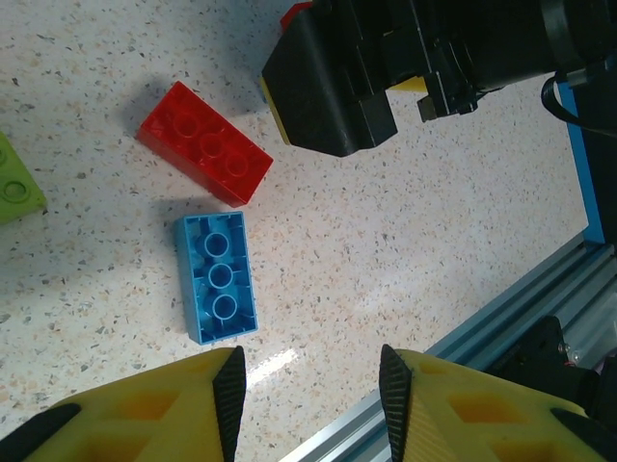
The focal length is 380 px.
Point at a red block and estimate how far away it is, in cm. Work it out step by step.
Location: (183, 130)
Edge pixels: (156, 108), (256, 188)
Apparent size = √((256 − 156)² + (188 − 108)²) = 128 px
Actual size ≈ 6.3 cm
Distance = focal length × actual size / apparent size = 380 × 6.3 / 128 = 18.7 cm
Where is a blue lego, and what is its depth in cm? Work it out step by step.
Location: (210, 241)
Edge pixels: (207, 214), (223, 338)
Apparent size = √((223 − 207)² + (338 − 214)²) = 125 px
Actual size ≈ 6.4 cm
Distance = focal length × actual size / apparent size = 380 × 6.4 / 125 = 19.5 cm
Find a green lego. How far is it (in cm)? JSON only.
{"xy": [22, 197], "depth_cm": 14.9}
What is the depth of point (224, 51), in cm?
22.5
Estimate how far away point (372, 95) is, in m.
0.149
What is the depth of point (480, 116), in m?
0.371
